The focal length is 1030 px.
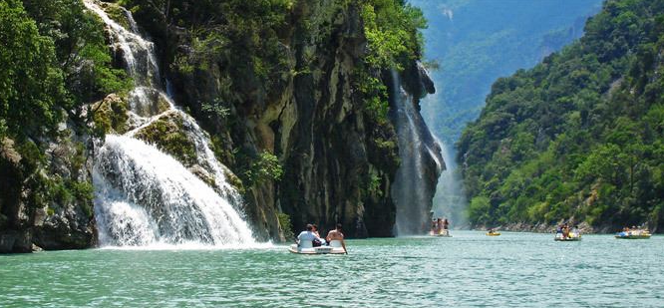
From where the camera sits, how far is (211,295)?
22836 millimetres

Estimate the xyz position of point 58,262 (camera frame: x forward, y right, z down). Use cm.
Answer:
(3207, -850, 337)

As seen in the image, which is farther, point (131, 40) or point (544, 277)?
point (131, 40)

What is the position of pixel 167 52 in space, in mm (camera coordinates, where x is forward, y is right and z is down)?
(56238, -8924, -5533)

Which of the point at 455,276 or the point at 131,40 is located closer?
the point at 455,276

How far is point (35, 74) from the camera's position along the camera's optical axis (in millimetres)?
38044

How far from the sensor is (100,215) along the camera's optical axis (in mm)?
43291

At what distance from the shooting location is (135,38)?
52.1m

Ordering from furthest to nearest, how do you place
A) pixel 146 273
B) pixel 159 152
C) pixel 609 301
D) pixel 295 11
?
pixel 295 11
pixel 159 152
pixel 146 273
pixel 609 301

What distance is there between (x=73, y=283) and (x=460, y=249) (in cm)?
3031

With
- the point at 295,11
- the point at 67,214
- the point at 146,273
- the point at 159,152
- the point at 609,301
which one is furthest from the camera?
the point at 295,11

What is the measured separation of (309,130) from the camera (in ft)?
240

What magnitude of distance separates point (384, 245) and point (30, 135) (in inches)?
907

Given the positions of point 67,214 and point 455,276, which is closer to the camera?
point 455,276

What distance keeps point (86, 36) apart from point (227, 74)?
50.1 ft

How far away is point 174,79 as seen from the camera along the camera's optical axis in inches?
2199

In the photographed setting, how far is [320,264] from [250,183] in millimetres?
21997

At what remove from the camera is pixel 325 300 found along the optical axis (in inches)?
876

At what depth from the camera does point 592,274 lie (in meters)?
31.4

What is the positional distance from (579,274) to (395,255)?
12.4 meters

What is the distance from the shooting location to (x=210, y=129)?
55.1m

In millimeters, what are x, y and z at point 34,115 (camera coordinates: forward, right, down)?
(38792, -11173, -1460)

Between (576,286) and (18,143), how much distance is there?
21.5 metres
